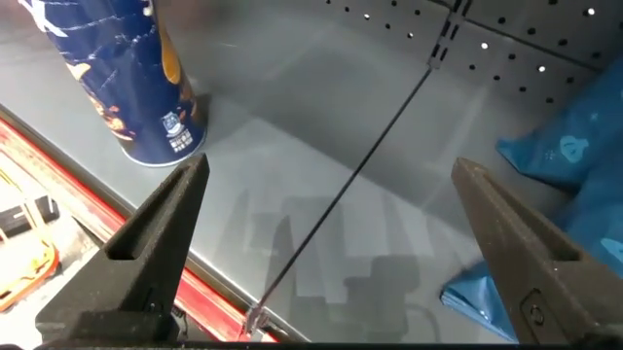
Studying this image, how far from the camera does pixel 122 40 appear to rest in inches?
6.55

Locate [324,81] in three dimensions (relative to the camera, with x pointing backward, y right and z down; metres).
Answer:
(-0.335, 0.013, -0.096)

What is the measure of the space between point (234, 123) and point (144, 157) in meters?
0.082

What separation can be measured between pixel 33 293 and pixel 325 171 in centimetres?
120.5

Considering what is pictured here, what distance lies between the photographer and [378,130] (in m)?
0.304

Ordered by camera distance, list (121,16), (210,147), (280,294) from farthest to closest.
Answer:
(210,147) → (280,294) → (121,16)

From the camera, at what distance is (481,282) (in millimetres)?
211

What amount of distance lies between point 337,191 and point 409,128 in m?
0.102

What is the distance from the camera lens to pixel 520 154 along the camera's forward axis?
0.912 feet

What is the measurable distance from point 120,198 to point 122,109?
0.080m

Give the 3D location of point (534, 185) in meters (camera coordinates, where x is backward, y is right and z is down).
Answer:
(-0.280, 0.194, 0.010)

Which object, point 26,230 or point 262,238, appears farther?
point 26,230

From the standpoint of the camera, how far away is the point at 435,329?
212 mm

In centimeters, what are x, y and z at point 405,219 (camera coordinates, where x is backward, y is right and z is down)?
(-25.5, 7.4, 3.6)

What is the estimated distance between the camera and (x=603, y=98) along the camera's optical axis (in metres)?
0.215

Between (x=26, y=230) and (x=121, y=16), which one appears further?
(x=26, y=230)

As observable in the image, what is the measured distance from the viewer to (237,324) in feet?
0.692

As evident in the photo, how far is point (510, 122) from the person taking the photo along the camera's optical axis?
0.320m

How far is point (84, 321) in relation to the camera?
2.39 inches

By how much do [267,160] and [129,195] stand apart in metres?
0.110

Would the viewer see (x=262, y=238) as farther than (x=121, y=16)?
Yes

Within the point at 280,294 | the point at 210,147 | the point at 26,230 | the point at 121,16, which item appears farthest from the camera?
the point at 26,230

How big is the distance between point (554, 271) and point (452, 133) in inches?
9.97
